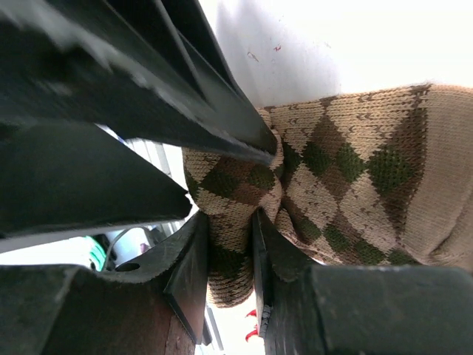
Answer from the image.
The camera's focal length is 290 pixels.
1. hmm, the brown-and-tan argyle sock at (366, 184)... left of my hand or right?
I'm going with right.
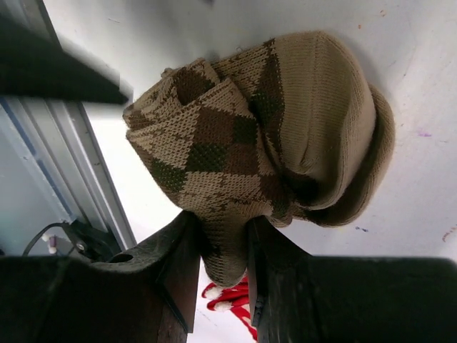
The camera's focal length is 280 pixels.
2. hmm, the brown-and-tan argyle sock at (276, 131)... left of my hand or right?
I'm going with right.
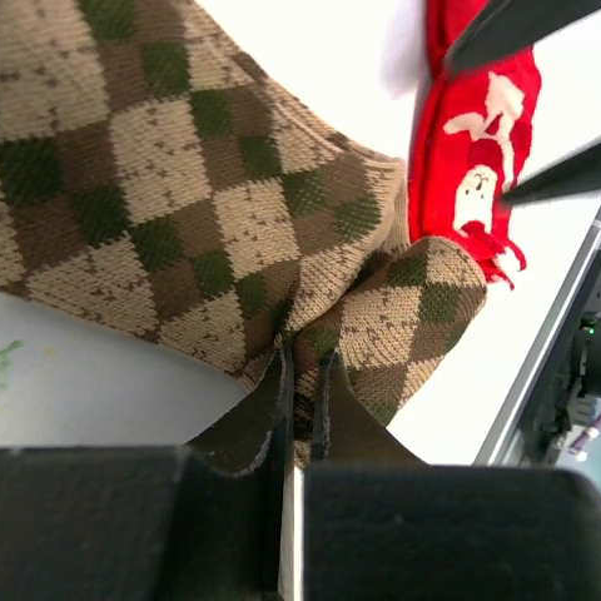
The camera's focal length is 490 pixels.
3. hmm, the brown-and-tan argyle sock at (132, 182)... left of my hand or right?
I'm going with left.
